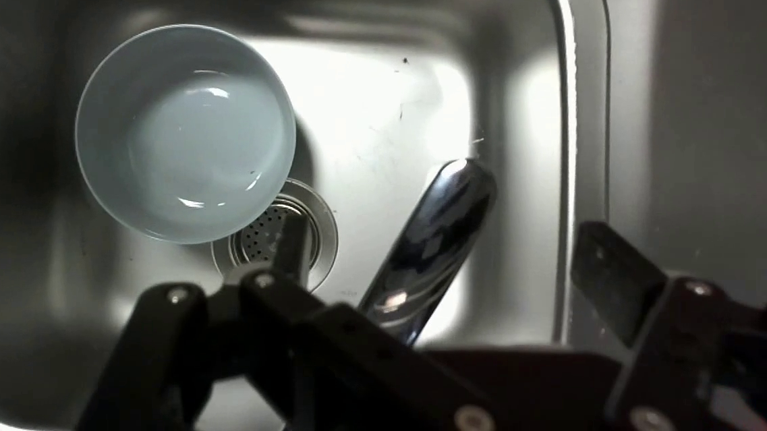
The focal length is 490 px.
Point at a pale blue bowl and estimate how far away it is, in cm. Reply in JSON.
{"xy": [187, 123], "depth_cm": 47.1}
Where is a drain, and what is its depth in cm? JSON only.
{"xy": [246, 247], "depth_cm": 47.5}
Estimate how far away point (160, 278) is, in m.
0.471
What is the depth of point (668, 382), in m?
0.077
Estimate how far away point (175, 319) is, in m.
0.100
